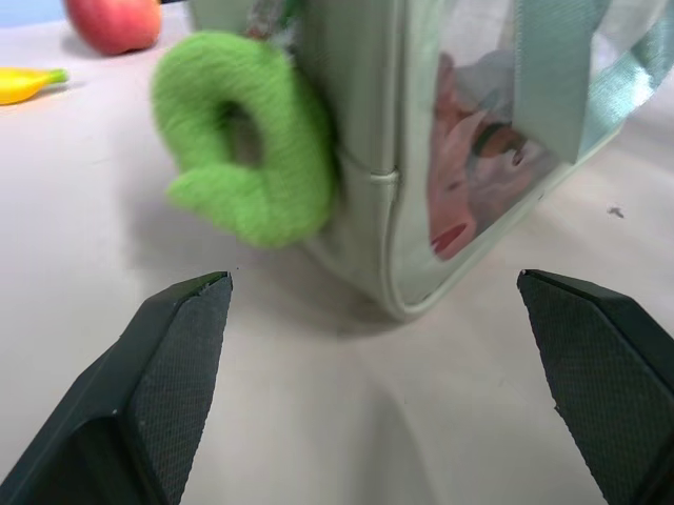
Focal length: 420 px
Q: Point [121, 41] and the green pouch near [421, 138]: which is further from the camera?
A: point [121, 41]
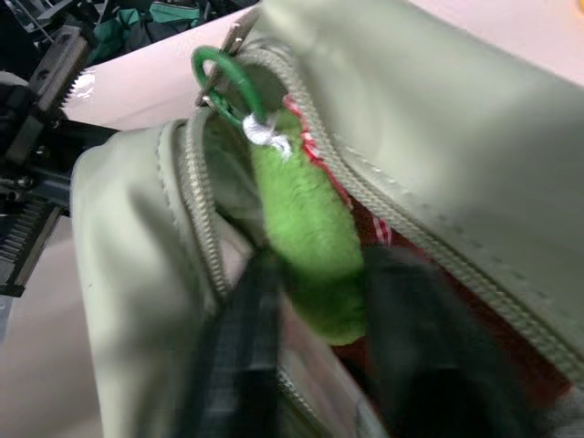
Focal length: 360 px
Q: Point [46, 63] and the green plush keychain near [306, 237]: which is further from the camera?
A: point [46, 63]
